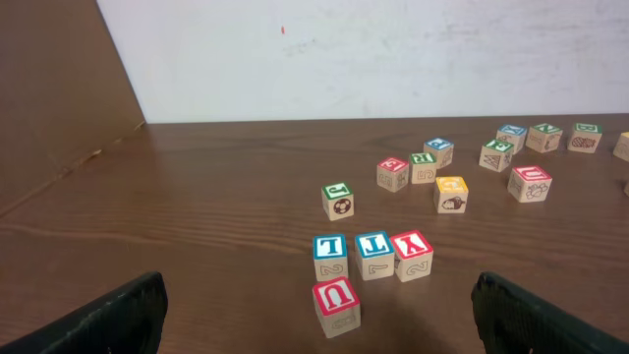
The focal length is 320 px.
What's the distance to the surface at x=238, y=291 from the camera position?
Around 30.1 centimeters.

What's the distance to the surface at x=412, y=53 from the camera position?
Around 54.1 centimeters.

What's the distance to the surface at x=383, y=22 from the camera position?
Around 52.4 centimeters.

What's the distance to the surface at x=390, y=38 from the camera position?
Around 53.5 centimeters.

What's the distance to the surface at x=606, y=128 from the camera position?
Around 49.1 centimeters.

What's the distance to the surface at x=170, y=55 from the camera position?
Around 61.8 centimeters.

